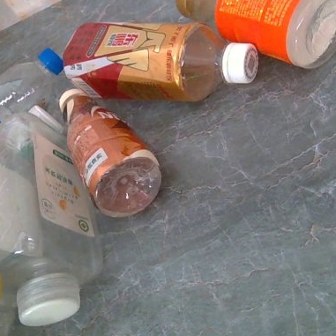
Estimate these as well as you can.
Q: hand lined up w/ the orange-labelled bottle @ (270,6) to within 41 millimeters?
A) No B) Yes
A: A)
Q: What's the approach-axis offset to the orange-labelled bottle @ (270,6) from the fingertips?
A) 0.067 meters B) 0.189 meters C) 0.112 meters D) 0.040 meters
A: B)
